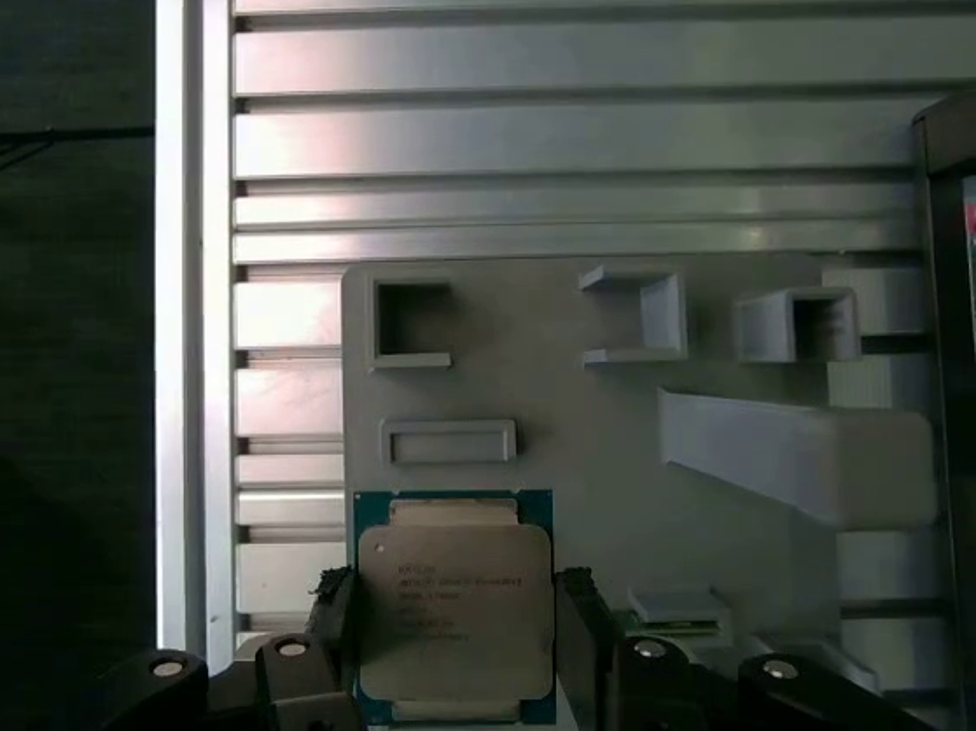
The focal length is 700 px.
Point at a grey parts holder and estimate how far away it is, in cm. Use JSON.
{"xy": [854, 467], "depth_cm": 17.0}
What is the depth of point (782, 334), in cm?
27.4
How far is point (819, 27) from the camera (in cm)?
32.4
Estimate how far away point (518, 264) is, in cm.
31.5
